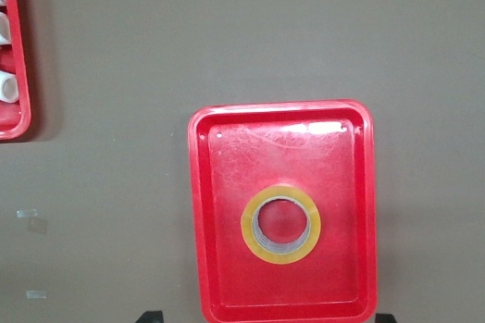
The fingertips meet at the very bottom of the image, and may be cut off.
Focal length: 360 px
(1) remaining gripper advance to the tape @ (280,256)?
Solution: 0.337 meters
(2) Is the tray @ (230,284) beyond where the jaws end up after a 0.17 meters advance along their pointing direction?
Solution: yes
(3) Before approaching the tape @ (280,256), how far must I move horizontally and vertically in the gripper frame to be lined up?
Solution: left: 0.008 meters, down: 0.071 meters
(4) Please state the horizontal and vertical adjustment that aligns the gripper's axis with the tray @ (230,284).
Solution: left: 0.089 meters, down: 0.132 meters
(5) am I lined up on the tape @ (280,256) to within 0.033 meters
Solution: no
